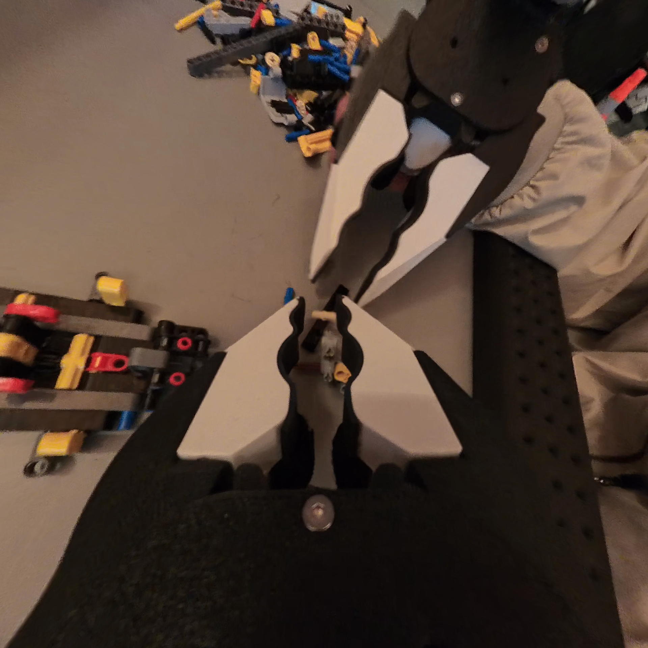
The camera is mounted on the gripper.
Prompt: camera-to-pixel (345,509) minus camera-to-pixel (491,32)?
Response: -76 mm

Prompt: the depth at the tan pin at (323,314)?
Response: 164 mm

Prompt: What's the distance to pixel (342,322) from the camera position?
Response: 126 mm

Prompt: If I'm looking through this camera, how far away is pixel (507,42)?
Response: 127 mm

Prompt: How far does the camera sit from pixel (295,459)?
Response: 146 mm

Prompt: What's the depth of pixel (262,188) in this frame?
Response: 205 mm

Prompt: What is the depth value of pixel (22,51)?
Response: 172 mm

